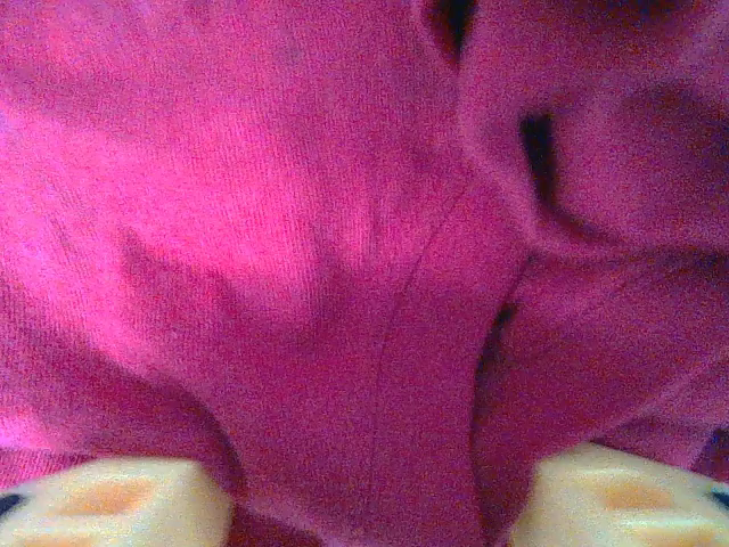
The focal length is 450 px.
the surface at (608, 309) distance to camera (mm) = 77
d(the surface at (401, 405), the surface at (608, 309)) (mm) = 40
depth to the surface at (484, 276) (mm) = 82
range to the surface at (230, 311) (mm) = 81
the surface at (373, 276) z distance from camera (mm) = 81
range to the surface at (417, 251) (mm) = 81
